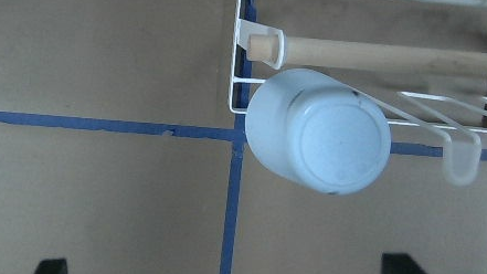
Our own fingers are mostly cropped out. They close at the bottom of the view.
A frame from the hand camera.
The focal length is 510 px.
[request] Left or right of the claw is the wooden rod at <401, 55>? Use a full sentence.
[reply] Horizontally, the wooden rod at <401, 55> is offset from the gripper to the right.
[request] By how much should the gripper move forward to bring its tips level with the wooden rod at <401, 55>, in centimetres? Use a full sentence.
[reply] Measured along the approach axis, the fingertips are short of the wooden rod at <401, 55> by 9.8 cm.
